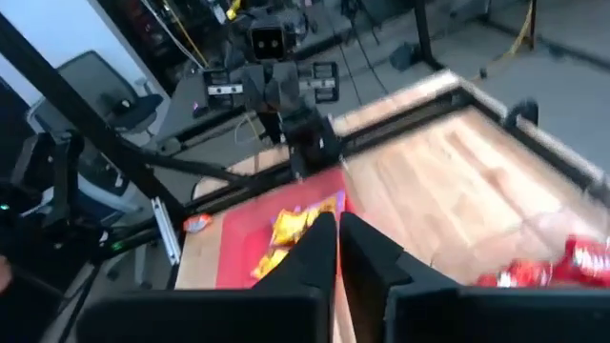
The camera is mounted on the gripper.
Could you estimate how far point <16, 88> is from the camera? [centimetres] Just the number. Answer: 194.1
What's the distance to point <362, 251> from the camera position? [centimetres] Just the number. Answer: 7.5
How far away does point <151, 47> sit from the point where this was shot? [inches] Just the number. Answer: 128.1
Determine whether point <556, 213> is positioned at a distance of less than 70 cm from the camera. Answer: yes
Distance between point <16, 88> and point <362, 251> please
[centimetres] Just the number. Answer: 270.3
